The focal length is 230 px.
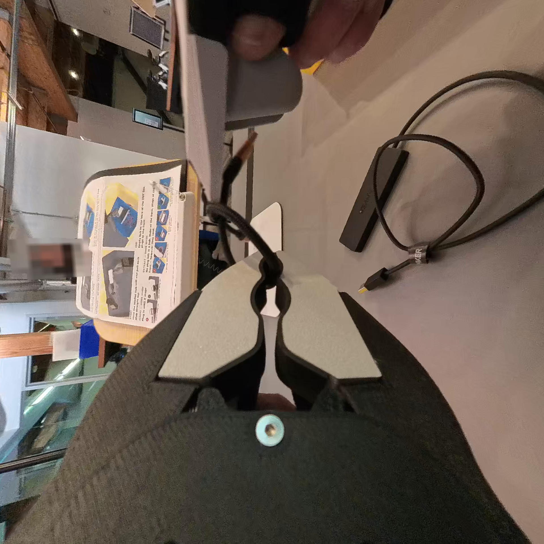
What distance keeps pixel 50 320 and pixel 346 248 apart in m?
4.424

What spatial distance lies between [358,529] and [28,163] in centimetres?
545.4

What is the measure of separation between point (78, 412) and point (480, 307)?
18.657ft

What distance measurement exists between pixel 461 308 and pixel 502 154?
11.1cm

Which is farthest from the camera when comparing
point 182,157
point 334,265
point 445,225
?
point 182,157

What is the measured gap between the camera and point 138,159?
4.284 metres

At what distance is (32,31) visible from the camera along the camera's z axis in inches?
148.00

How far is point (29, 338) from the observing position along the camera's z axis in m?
2.080

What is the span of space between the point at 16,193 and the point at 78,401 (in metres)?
3.496

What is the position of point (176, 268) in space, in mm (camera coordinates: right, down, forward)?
(-158, -5, 379)

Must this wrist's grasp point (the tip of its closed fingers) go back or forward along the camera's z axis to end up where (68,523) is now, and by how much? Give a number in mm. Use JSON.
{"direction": "back", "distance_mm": 105}

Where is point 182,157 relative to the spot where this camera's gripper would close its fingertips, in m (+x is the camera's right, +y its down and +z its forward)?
(-1.868, -2.365, 4.610)

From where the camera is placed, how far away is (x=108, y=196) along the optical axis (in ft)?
1.454

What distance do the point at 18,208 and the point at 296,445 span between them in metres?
5.287

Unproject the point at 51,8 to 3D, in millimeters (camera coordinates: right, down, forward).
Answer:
(-4674, -5573, 4830)

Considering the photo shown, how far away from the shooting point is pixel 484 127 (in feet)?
0.545

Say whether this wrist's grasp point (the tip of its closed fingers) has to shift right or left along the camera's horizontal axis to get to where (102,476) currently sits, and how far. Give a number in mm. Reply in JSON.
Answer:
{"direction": "left", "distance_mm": 32}

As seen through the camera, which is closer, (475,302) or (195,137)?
(195,137)

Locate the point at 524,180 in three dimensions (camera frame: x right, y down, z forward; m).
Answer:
(0.163, -0.059, 0.147)

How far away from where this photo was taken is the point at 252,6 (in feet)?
0.289

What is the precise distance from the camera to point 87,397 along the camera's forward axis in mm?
3988

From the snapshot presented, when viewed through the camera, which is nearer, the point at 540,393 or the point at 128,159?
the point at 540,393

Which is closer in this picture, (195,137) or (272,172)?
(195,137)

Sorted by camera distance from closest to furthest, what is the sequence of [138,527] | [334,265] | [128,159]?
[138,527] < [334,265] < [128,159]

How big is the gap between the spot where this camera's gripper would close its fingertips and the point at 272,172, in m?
0.389

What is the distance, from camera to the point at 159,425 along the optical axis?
0.050 m

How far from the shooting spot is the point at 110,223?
1.447ft
